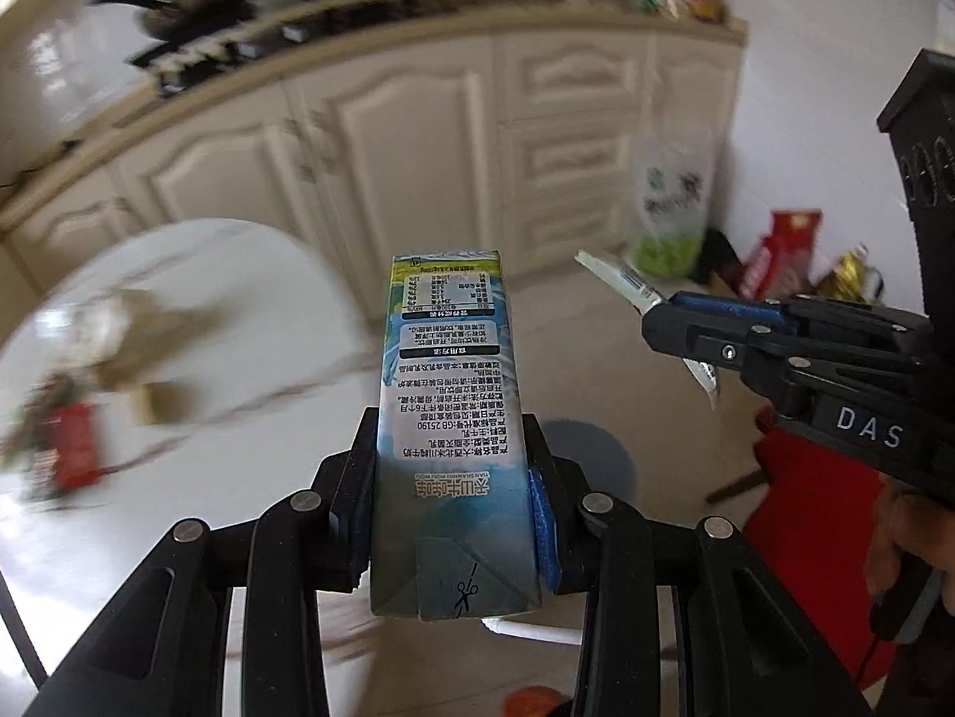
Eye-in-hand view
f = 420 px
Given the round marble table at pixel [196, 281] and the milk carton, the farther one from the lens is the round marble table.
The true width of the milk carton is 3.6cm.
